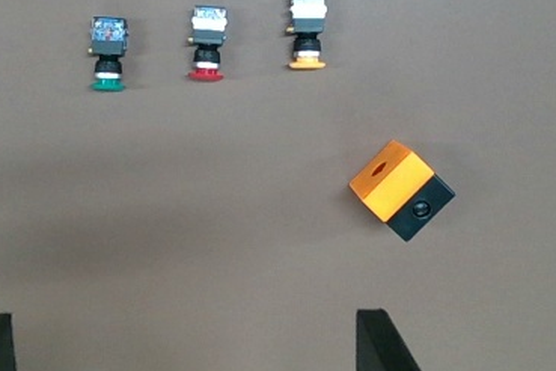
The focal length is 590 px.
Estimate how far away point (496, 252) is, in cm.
67.4
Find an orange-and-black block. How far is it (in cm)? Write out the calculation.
Position in the image: (398, 186)
Opposite edges: (371, 160), (430, 218)
Size in pixels = √((430 - 371)² + (218 - 160)²) = 83 px
True size ≈ 8.8 cm
Depth = focal length · true size / size in pixels = 590 · 8.8 / 83 = 62.6 cm
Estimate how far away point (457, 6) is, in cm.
64.1
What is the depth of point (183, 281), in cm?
68.2
